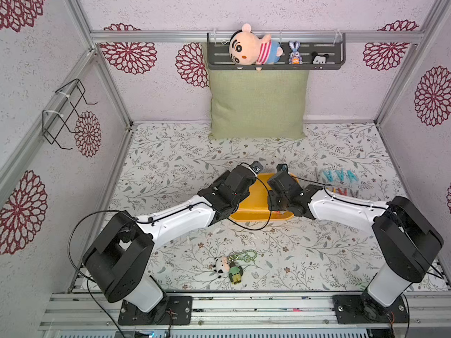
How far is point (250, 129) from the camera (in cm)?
110.7
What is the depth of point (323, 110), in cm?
125.6
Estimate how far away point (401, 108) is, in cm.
113.9
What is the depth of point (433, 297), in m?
0.79
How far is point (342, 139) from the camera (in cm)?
118.1
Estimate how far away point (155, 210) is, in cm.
95.9
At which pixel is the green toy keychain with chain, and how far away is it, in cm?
(236, 271), 80.8 cm
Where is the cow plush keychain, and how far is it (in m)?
(221, 266), 0.815 m
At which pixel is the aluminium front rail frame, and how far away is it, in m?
(433, 310), 0.771 m
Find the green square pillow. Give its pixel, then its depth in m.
(247, 103), 1.031 m
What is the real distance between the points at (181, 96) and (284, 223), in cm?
69.7
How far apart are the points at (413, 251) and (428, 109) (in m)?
0.72
